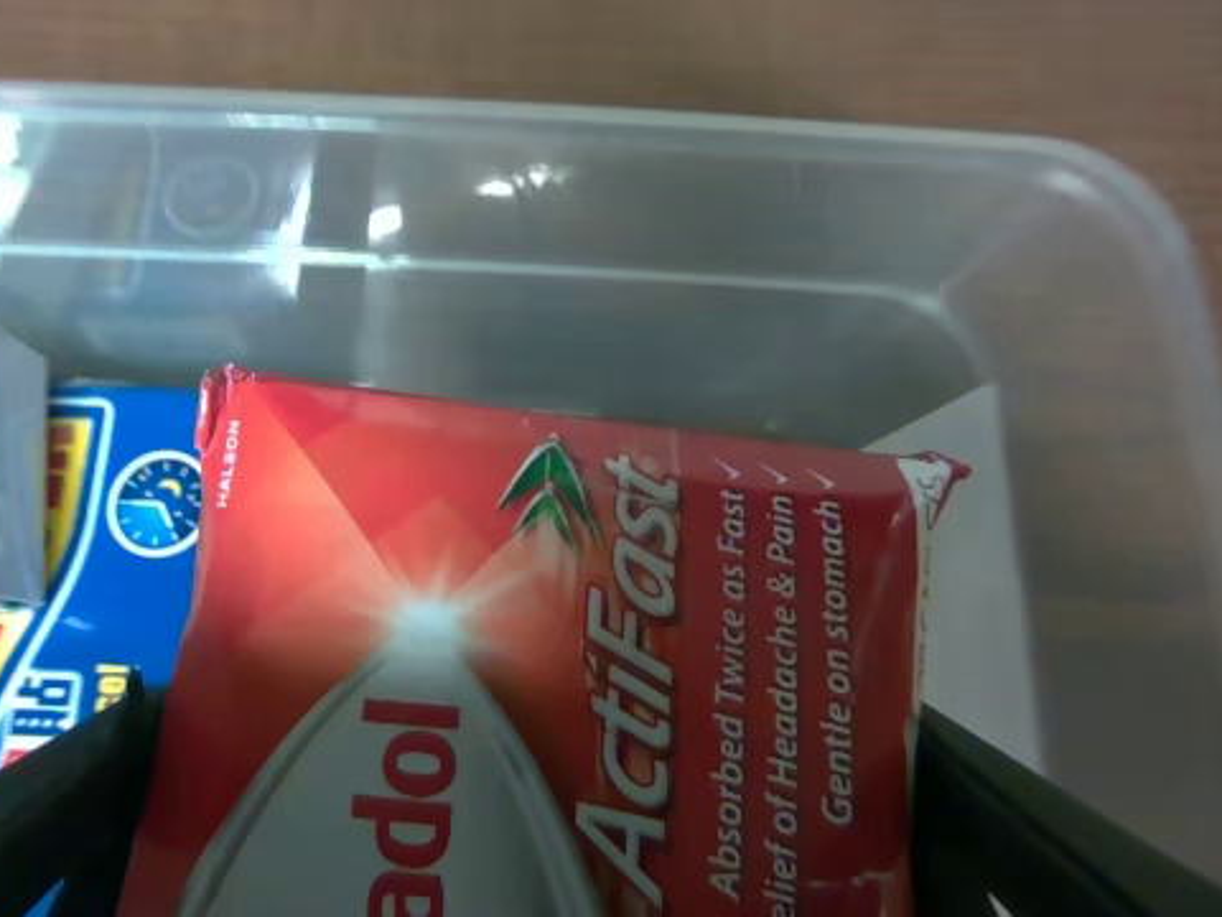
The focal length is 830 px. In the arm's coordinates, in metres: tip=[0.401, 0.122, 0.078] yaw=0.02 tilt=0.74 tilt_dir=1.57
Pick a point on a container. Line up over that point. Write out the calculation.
Container: at (777, 278)
Spot straight below the gripper: (522, 758)
Error right in the image ≈ 0.040 m
Error up in the image ≈ 0.072 m
Image right, in the arm's axes = (cos(yaw), sin(yaw)) = (cos(0.02), sin(0.02)) = (1.000, 0.020)
Image up, in the arm's axes = (-sin(yaw), cos(yaw)) = (-0.020, 1.000)
Move = error right × image right + error up × image up = 0.040 × (1.000, 0.020) + 0.072 × (-0.020, 1.000) = (0.039, 0.073) m
Goal = tip + move = (0.401, 0.122) + (0.039, 0.073) = (0.440, 0.195) m
Length of the move = √(0.039² + 0.073²) = 0.083 m
Already lined up (within 0.02 m)? 0.083 ≥ 0.02, so no
